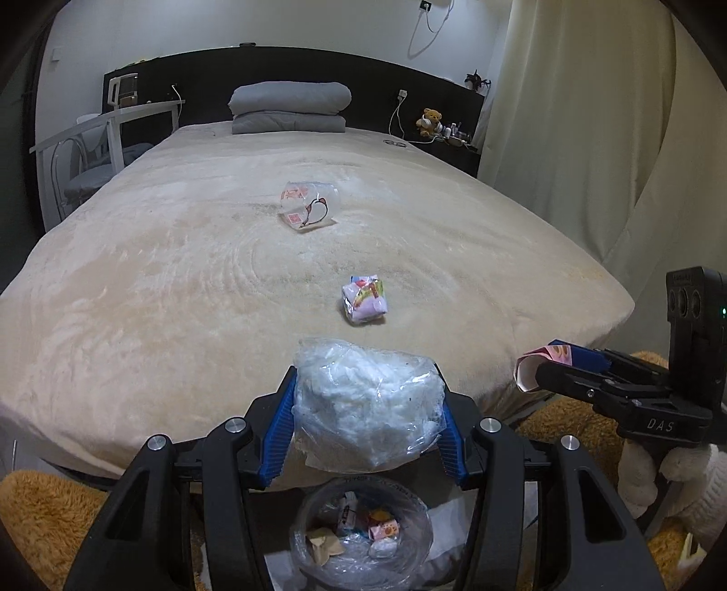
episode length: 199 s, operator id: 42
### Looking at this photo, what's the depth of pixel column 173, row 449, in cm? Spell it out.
six centimetres

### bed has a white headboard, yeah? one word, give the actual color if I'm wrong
Black

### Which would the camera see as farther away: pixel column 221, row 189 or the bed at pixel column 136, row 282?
pixel column 221, row 189

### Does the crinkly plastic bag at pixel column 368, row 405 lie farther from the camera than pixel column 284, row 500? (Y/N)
N

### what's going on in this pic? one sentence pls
Grippers with blue pads hold a crumpled clear plastic bundle and a small piece of packaging by a bed with litter on it, above a lined bin that already has some trash in it.

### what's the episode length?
199 s

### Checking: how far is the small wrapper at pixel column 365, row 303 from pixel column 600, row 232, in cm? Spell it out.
one hundred thirty-nine centimetres

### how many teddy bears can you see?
There is one teddy bear.

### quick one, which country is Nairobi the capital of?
Kenya

